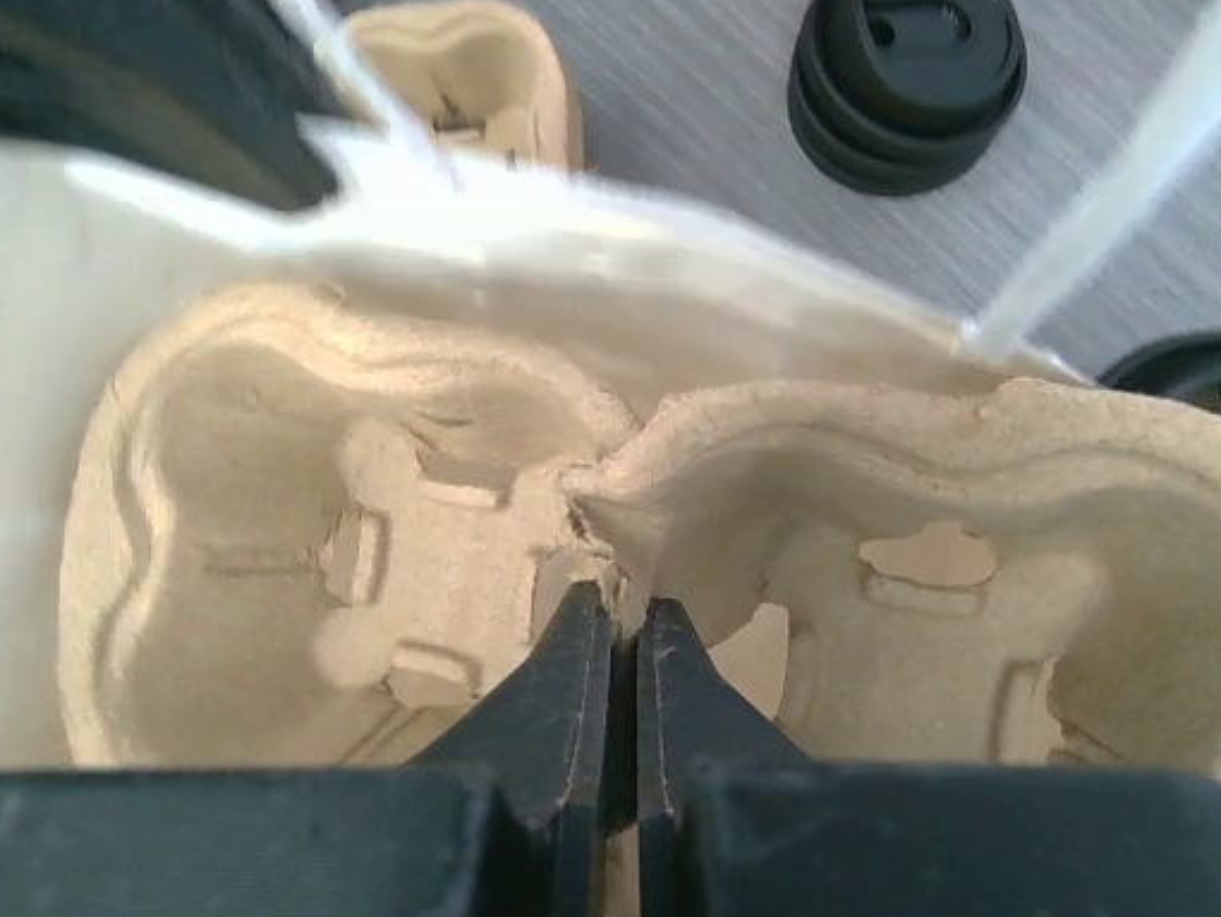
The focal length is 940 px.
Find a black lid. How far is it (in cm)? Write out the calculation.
Location: (908, 77)
Edge pixels: (805, 20), (1004, 120)
Span in pixels = sqrt((1004 - 805)^2 + (120 - 20)^2) = 223 px
Physical span: about 8.4 cm
Depth = focal length * physical span / span in pixels = 940 * 8.4 / 223 = 35.4 cm
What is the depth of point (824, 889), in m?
0.032
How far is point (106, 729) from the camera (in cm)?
16.4
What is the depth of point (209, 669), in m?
0.175
